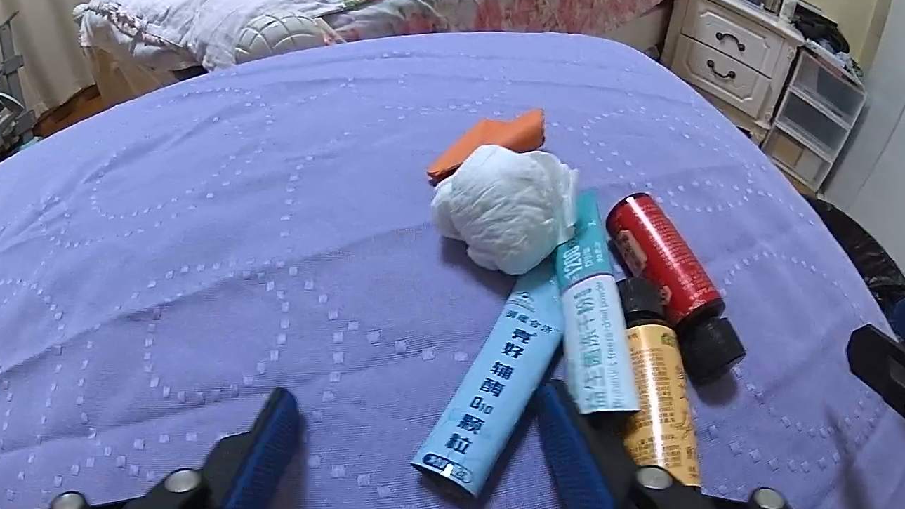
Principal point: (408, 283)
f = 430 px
### How is the crumpled white tissue ball positioned relative to the camera? Give its x, y, z in mm, where the axes are x right, y down, z forward.
27, -23, 132

### What is the camera-relative position of the orange wrapper, in mm, with the axes x right, y down, z forward?
33, -65, 176

